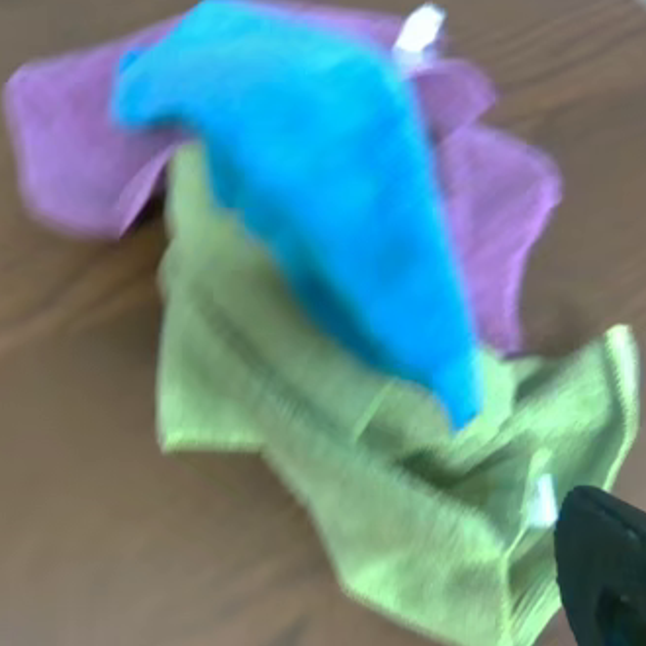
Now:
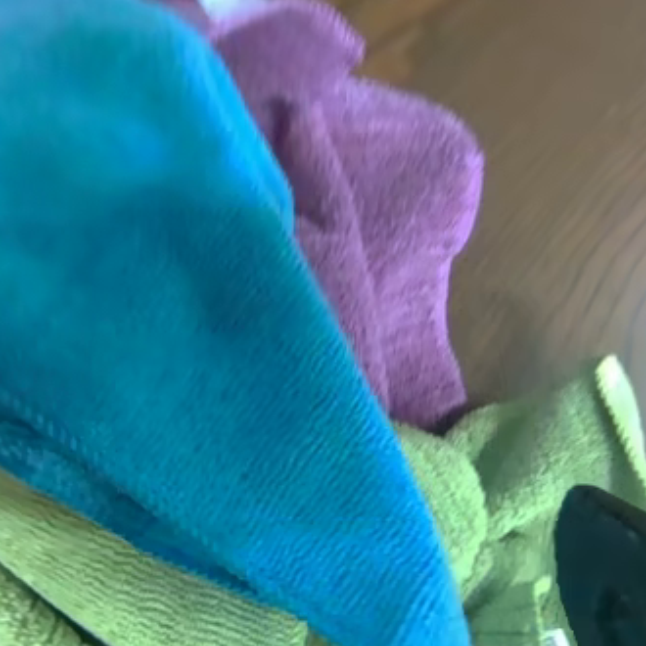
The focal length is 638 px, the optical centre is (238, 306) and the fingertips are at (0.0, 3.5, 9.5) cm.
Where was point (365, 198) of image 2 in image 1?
[478, 193]
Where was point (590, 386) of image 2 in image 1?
[601, 343]
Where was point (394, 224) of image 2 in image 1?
[493, 212]
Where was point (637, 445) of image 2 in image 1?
[627, 392]
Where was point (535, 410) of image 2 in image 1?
[565, 363]
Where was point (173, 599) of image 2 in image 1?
[315, 351]
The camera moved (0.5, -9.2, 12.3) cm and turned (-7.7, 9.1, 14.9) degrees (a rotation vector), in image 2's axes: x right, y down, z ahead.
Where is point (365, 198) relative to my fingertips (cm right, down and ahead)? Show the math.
Same point in image 1: (478, 193)
Lens distortion: small
Without the rotation = (478, 193) rotated by (7.7, -9.1, -14.9) degrees = (328, 64)
Disparity in y = 64 - 198 = -134 px
Pixels from centre = 64 - 306 = -242 px
Depth = (focal length * move down - pixels from centre * move ahead) / disparity = (638 * (-9.2) - (-242) * 12.3) / (-134) = (-5869.6 - (-2976.6)) / (-134) = -2893 / (-134) = 21.6 cm
Right of the camera = (x - centre x) * depth / focal length = (365 - 238) * 21.6 / 638 = 4.3 cm
Down from the camera = (y - centre y) * depth / focal length = (198 - 306) * 21.6 / 638 = -3.7 cm
From the fingertips = (right, down, depth) - fingertips = (4.3, -3.7, 21.6) - (0.0, 3.5, 9.5) = (4.3, -7.2, 12.1) cm
Between the fingers? no
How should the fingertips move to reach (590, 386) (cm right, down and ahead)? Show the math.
Same point in image 1: (601, 343)
Lens distortion: small
Without the rotation = (601, 343) rotated by (7.7, -9.1, -14.9) degrees = (468, 182)
Disparity in y = 182 - 386 = -204 px
Pixels from centre = 182 - 306 = -124 px
Depth = (focal length * move down - pixels from centre * move ahead) / disparity = (638 * (-9.2) - (-124) * 12.3) / (-204) = (-5869.6 - (-1525.2)) / (-204) = -4344.4 / (-204) = 21.3 cm
Right of the camera = (x - centre x) * depth / focal length = (590 - 238) * 21.3 / 638 = 11.8 cm
Down from the camera = (y - centre y) * depth / focal length = (386 - 306) * 21.3 / 638 = 2.7 cm
From the fingertips = (right, down, depth) - fingertips = (11.8, 2.7, 21.3) - (0.0, 3.5, 9.5) = (11.8, -0.8, 11.8) cm
Between the fingers? no
